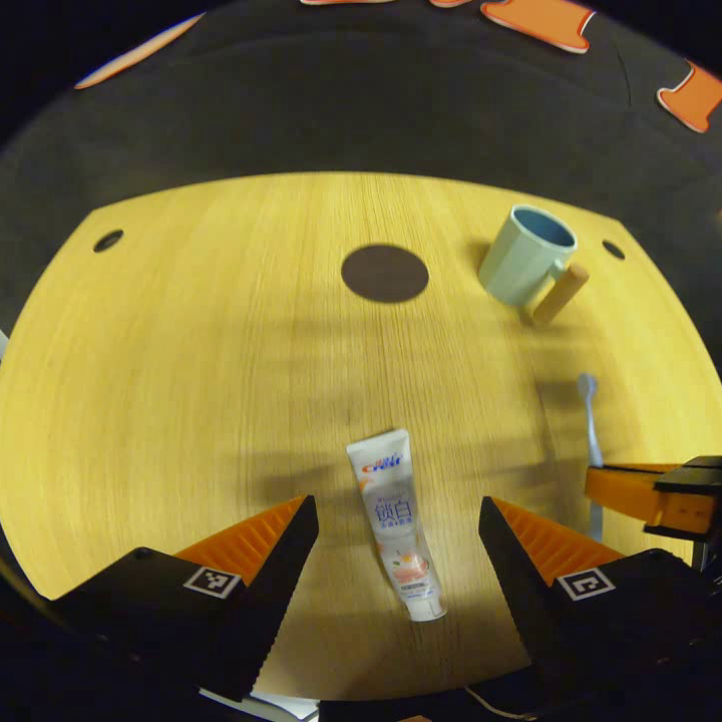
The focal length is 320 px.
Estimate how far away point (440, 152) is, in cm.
42.1
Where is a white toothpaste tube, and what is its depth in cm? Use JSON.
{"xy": [396, 521], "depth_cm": 20.3}
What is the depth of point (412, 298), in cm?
33.3
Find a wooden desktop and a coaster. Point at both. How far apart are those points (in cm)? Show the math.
Wooden desktop: pixel (159, 381), depth ≈ 24.1 cm
Coaster: pixel (385, 274), depth ≈ 34.5 cm
Difference in the image plane ≈ 24.8 cm
Depth difference = 34.5 - 24.1 = 10.4 cm
Distance = √(difference in the image plane² + depth difference²) = √(24.8² + 10.4²) = 26.9 cm
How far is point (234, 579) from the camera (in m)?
0.067
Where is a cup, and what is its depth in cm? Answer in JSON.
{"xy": [526, 255], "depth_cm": 28.9}
